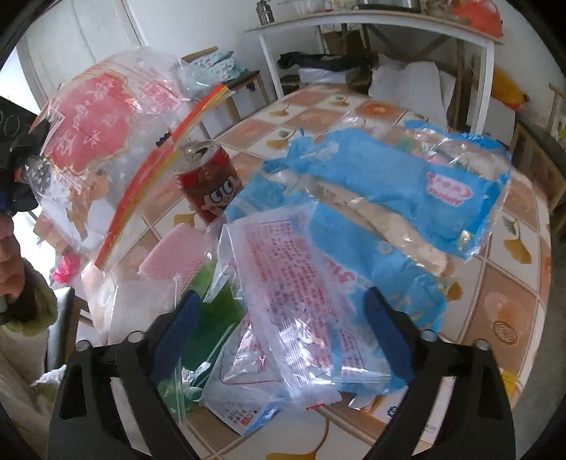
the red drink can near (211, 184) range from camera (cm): 20
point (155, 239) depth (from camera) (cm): 27
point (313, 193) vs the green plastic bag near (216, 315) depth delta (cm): 3
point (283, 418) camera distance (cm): 12
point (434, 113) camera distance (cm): 91
